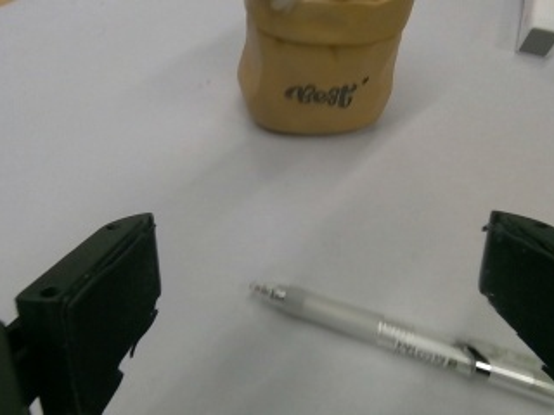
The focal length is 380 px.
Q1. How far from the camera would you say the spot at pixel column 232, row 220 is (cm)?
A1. About 18.5cm

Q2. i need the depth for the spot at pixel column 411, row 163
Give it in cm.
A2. About 20.1cm

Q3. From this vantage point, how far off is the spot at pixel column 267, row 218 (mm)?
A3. About 185mm

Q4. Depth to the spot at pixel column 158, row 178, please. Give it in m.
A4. About 0.198m

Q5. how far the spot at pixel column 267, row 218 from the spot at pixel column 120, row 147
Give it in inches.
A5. About 3.7in

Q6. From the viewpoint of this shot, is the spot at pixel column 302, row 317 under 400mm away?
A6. Yep

